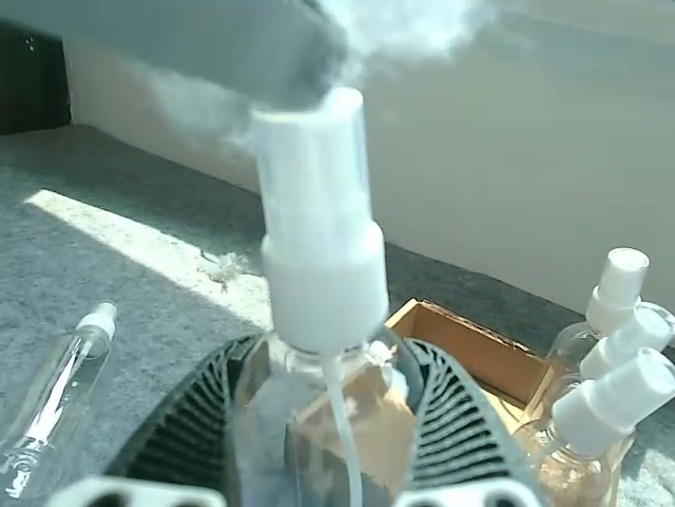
point (629,411) camera depth	0.17m
point (136,343) camera depth	0.33m
point (590,204) camera depth	0.42m
point (245,260) camera depth	0.45m
point (242,182) camera depth	0.60m
point (516,43) camera depth	0.39m
point (574,228) distance from point (245,260)	0.31m
